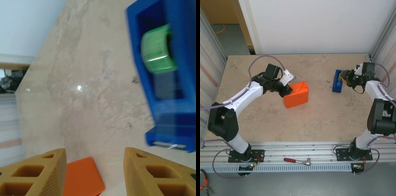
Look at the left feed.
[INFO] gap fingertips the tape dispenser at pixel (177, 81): 3.9 in
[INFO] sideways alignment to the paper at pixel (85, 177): left: 0.8 in
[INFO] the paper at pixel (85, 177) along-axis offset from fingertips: 5.4 in
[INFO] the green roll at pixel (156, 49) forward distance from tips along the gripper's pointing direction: 2.7 in
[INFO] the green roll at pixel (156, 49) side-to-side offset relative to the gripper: right: 2.0 in
